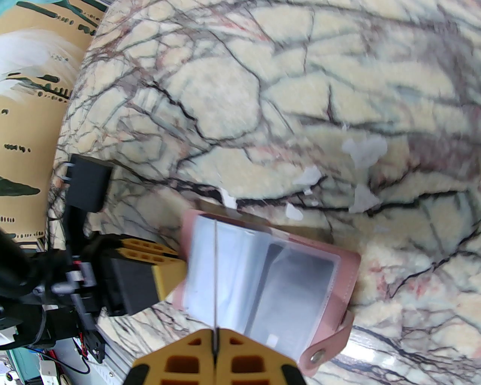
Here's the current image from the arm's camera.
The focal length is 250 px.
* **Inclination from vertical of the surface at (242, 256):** 89 degrees
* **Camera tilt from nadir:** 29 degrees
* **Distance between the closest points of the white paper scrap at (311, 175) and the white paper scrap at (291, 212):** 15 millimetres
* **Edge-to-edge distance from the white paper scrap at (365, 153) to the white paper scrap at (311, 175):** 24 millimetres
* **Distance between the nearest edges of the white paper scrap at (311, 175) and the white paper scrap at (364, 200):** 29 millimetres
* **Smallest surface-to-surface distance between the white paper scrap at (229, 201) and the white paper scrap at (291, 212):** 45 millimetres
